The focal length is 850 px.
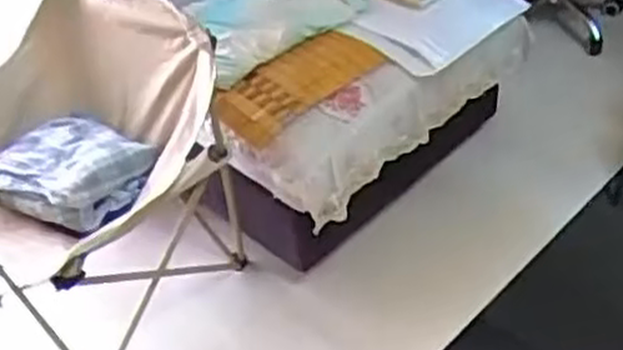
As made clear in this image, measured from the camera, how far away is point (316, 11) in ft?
6.31

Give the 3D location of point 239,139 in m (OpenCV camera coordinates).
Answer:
(-0.148, -0.073, 1.752)

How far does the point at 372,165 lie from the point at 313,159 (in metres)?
0.17

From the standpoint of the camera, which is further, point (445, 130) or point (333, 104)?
point (445, 130)

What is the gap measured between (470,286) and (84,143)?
1.05m

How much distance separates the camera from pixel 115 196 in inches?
67.18

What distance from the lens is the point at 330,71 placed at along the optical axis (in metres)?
1.80

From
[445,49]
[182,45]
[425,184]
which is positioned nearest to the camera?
[182,45]

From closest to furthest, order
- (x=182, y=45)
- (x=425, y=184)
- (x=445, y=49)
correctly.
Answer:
1. (x=182, y=45)
2. (x=445, y=49)
3. (x=425, y=184)

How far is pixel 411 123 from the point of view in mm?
1841

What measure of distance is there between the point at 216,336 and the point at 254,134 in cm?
45.1

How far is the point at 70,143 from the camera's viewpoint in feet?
5.77

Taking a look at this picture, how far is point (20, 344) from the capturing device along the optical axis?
1898 millimetres

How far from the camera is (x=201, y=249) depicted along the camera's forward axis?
1.95m

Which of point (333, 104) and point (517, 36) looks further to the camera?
point (517, 36)

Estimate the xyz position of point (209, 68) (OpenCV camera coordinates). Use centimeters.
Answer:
(-18.5, -19.3, 154.2)

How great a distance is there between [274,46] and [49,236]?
2.001 feet

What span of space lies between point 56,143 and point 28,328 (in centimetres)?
44.0

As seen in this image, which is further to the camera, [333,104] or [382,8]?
[382,8]

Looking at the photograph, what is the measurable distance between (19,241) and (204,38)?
537mm

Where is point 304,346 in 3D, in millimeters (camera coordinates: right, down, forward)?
(-16, 370, 1853)

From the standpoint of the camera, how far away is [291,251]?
1.90 m

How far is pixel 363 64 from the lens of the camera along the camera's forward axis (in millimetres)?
1837
